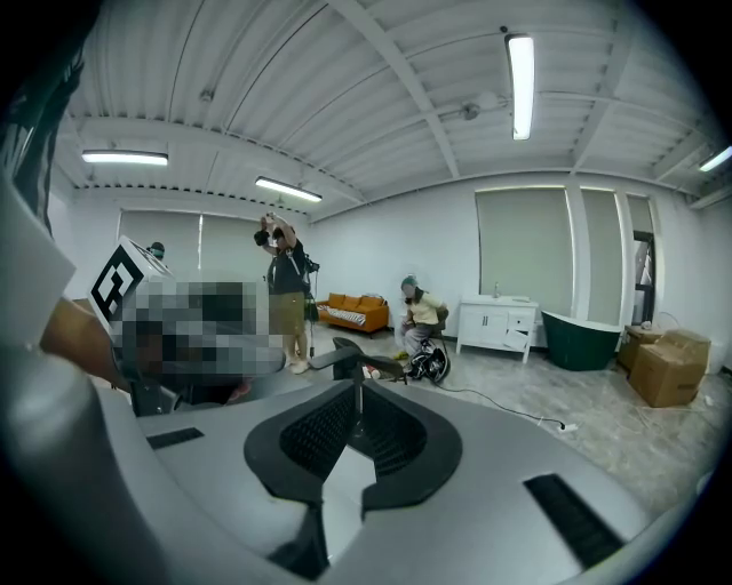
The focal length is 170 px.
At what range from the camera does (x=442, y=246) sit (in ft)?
9.136

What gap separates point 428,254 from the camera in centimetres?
293.3

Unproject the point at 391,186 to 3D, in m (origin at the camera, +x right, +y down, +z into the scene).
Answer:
(0.537, -2.036, 2.978)

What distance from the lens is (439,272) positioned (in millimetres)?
2838

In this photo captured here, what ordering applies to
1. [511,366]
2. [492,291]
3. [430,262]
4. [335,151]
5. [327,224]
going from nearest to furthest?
[511,366], [335,151], [492,291], [430,262], [327,224]

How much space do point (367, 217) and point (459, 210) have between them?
1874mm

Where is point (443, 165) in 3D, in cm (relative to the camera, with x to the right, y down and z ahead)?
(126.9, -204.7, 224.5)

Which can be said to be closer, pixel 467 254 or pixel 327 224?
pixel 467 254

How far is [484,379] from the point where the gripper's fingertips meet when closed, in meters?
2.133

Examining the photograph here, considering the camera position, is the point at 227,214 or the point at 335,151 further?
the point at 227,214

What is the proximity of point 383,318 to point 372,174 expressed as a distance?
2603 millimetres

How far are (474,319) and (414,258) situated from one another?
1.513 metres

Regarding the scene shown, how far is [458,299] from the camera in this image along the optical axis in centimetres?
268.6

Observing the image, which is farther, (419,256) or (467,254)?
(419,256)

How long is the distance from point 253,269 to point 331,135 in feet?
10.713

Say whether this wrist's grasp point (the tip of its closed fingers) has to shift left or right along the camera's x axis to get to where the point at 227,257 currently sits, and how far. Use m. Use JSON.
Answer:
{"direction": "left", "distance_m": 2.998}

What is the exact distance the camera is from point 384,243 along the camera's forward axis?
11.194 feet

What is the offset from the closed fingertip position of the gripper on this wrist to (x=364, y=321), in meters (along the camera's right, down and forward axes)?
(0.018, 0.439, 2.840)

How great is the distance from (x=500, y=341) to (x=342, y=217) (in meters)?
4.000

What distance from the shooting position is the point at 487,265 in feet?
7.835

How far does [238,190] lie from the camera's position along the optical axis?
2.695 meters

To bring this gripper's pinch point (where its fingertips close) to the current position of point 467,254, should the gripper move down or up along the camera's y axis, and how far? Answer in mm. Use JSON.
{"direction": "up", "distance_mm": 693}

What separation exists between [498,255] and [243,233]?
505.1 cm

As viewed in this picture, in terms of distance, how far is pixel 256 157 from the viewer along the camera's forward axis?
1.672 meters

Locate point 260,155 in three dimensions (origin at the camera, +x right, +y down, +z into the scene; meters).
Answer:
(-1.343, -1.788, 1.696)

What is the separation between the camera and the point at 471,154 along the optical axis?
73.40 inches

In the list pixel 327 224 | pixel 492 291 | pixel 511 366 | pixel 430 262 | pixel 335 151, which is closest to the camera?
pixel 511 366
